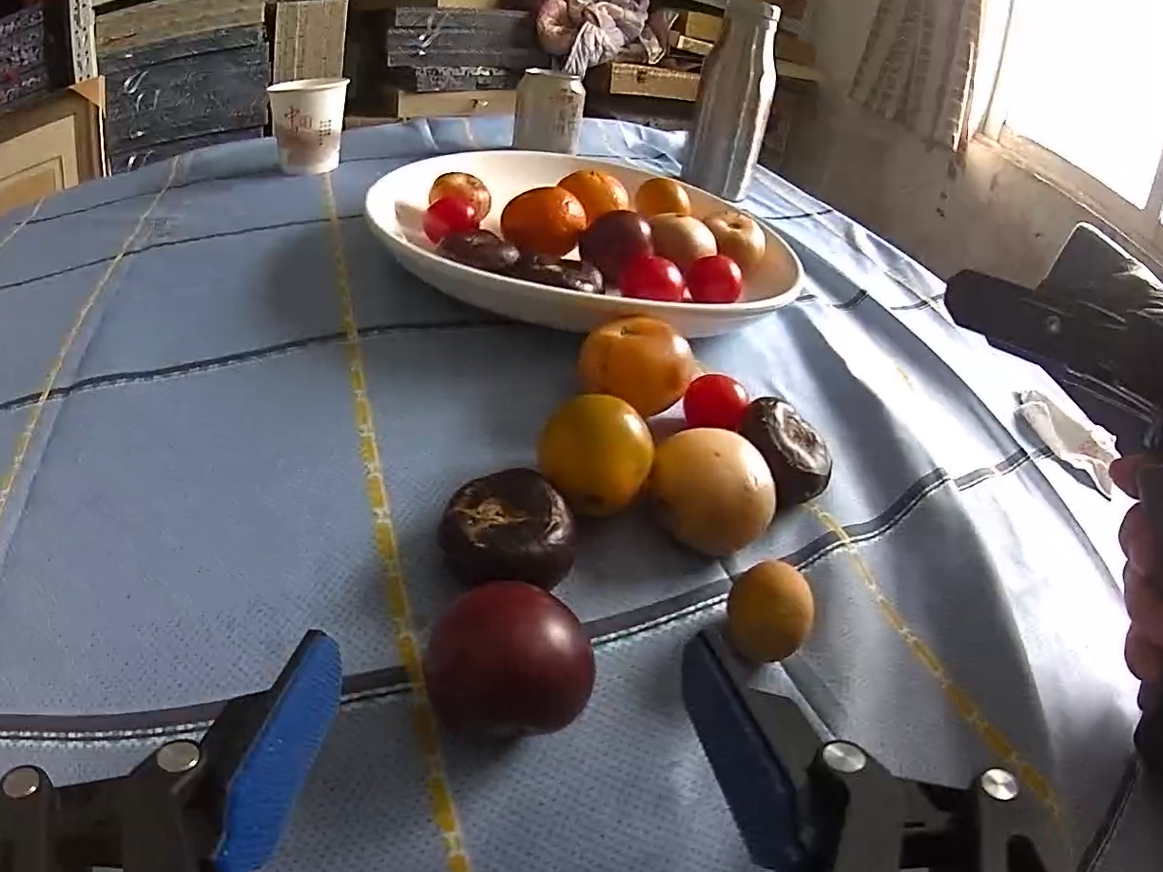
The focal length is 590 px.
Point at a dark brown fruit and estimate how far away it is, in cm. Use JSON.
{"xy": [505, 524], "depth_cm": 16.2}
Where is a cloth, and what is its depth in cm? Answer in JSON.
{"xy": [114, 473], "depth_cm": 18.6}
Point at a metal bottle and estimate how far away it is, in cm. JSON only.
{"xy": [737, 82], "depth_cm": 41.1}
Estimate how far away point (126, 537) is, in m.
0.168
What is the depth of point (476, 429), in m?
0.217
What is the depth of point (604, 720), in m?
0.145
